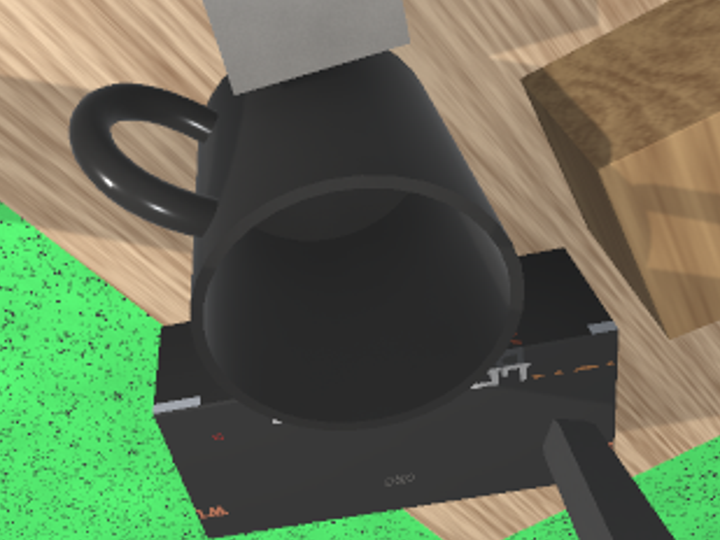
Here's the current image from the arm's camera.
distance from the mug @ (327, 266) to the box @ (406, 459):
7.4 cm.
dist the surface at (87, 12) to the surface at (241, 392):
11.4 cm.
range to the mug @ (327, 266):
24.5 cm.
the surface at (241, 392) or the box @ (406, 459) farther away:
The box @ (406, 459).
